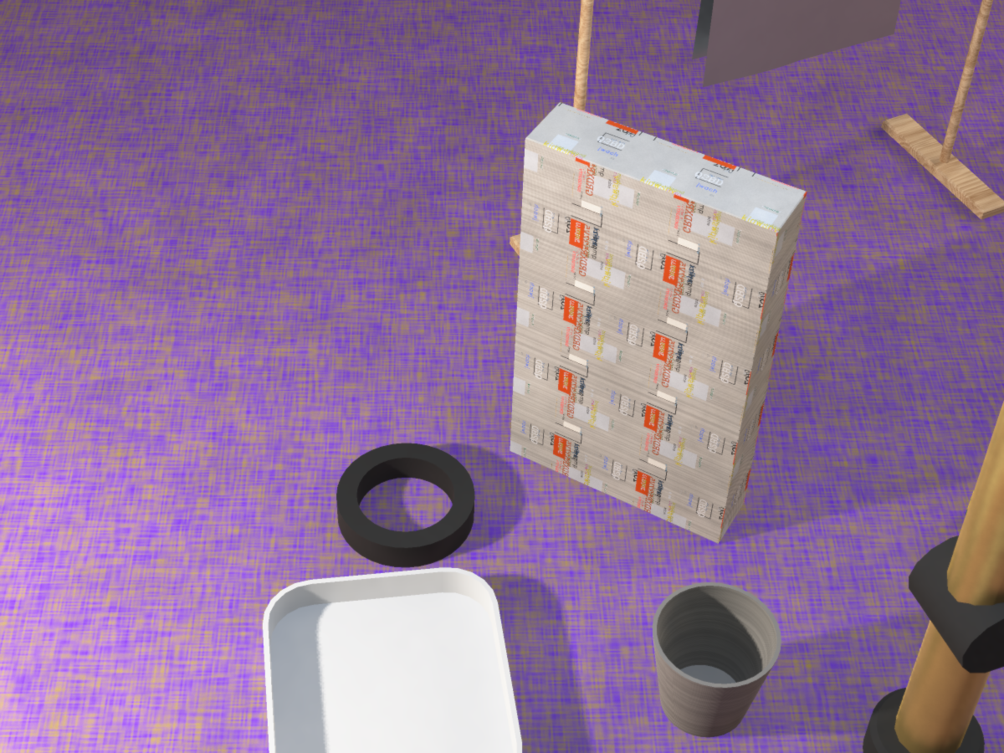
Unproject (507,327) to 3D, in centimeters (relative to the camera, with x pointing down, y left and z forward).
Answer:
(-4.3, -0.5, 148.3)

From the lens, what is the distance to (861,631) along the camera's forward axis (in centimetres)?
126.2

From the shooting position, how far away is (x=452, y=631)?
49.08 inches

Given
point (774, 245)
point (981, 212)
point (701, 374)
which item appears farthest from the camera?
point (981, 212)

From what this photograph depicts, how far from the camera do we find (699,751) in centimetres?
118.4

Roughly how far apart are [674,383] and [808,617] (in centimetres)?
20.9

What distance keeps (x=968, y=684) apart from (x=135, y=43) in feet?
3.663

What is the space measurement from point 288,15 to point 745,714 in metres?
0.967

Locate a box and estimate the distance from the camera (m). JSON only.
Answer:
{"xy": [647, 315], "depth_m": 1.200}

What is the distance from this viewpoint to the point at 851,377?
1451 millimetres

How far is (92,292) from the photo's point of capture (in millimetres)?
1499

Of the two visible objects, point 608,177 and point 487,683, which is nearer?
point 608,177

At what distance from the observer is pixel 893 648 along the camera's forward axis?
1.251 metres

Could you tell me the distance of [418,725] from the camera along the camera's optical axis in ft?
3.898

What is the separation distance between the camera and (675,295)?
1.173 metres

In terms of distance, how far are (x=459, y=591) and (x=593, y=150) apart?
0.351m

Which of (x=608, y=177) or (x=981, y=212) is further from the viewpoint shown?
(x=981, y=212)

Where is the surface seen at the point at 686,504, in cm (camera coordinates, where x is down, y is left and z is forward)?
(9.9, -14.3, 130.6)
